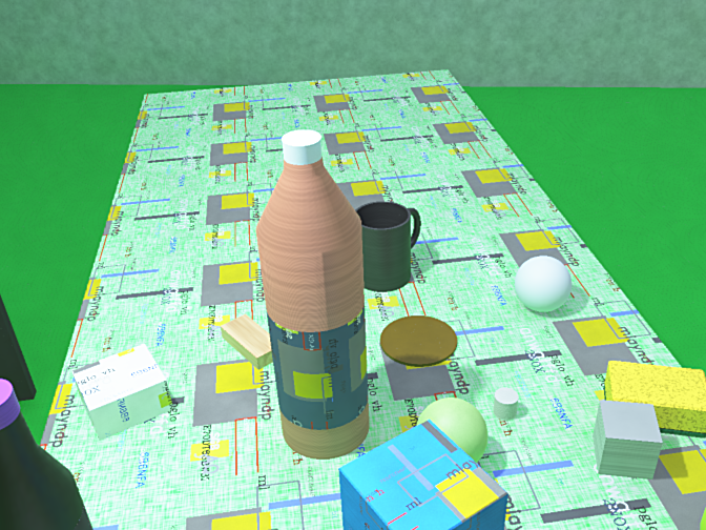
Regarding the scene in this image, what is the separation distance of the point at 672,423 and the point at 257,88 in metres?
1.156

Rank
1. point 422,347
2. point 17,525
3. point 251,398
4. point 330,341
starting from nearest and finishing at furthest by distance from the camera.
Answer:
point 17,525, point 330,341, point 251,398, point 422,347

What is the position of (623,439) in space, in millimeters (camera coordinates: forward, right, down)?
(636, 239, 153)

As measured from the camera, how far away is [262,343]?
81.6 cm

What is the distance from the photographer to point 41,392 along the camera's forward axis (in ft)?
6.758

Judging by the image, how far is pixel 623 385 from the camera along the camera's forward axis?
0.707 m

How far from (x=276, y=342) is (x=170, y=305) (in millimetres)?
324

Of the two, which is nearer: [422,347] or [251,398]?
[251,398]

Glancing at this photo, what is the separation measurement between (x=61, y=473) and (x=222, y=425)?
0.827 ft

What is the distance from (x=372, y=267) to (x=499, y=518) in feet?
1.714

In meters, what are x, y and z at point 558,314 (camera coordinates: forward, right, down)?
(0.866, 0.247, 0.060)

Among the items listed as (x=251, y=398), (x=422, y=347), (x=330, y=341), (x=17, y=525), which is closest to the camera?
(x=17, y=525)

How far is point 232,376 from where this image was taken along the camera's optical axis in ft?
2.616

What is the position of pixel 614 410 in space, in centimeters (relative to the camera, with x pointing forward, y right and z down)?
(66.5, 24.1, 13.4)

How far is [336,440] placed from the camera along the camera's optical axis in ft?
2.235

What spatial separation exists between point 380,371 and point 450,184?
1.512 ft

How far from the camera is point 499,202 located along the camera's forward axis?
1.107 meters

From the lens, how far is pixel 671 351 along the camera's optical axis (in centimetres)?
209.4

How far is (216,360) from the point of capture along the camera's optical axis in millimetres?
822

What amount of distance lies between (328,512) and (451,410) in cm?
14.1

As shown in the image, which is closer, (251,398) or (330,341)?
(330,341)

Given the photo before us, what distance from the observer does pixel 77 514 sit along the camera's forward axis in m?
0.504
